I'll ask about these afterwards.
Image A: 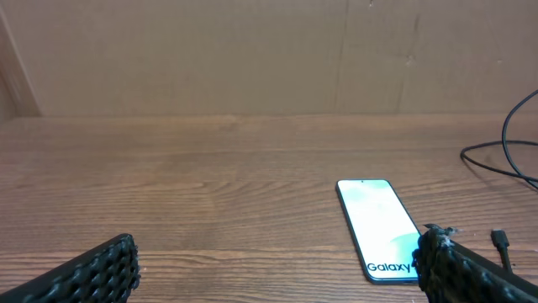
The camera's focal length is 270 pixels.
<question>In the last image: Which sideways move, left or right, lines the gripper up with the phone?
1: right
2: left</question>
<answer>1</answer>
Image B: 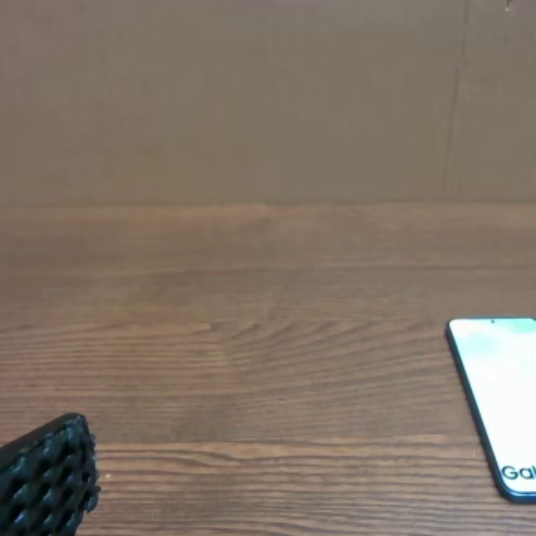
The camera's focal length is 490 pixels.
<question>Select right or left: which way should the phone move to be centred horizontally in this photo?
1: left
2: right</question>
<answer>1</answer>
